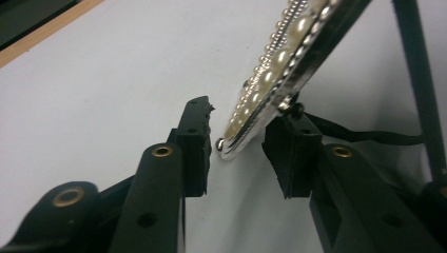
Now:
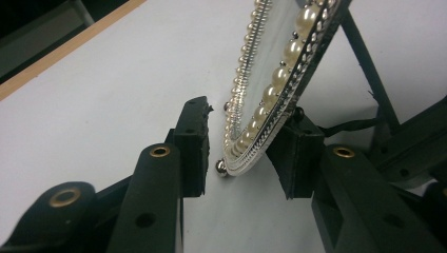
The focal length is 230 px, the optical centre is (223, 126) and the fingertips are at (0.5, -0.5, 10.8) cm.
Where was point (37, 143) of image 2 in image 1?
[31, 124]
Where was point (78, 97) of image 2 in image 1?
[75, 74]
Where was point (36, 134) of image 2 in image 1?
[30, 114]
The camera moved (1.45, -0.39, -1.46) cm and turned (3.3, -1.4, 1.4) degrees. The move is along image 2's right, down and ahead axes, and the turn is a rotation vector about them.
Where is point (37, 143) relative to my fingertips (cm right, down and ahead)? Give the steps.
In image 1: (31, 124)
Lens distortion: small
Without the rotation = (31, 124) rotated by (-3.3, 1.4, -1.4) degrees = (40, 142)
Disparity in x = 40 − 37 = 3 px, too small to triangulate
Depth ≈ 22.3 cm
Right of the camera ≈ -18.3 cm
Down from the camera ≈ 1.7 cm
From the fingertips = (right, down, depth) − fingertips = (-18.3, 1.7, 22.3) − (0.5, -0.5, 10.8) = (-18.8, 2.2, 11.5) cm
Would closing now pinch that exact spot? no
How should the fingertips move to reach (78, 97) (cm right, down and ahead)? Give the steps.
In image 1: (75, 74)
Lens distortion: small
Without the rotation = (75, 74) rotated by (-3.3, 1.4, -1.4) degrees = (83, 92)
Disparity in x = 83 − 78 = 5 px, too small to triangulate
Depth ≈ 26.3 cm
Right of the camera ≈ -16.8 cm
Down from the camera ≈ -3.4 cm
From the fingertips = (right, down, depth) − fingertips = (-16.8, -3.4, 26.3) − (0.5, -0.5, 10.8) = (-17.3, -2.9, 15.5) cm
Would closing now pinch that exact spot? no
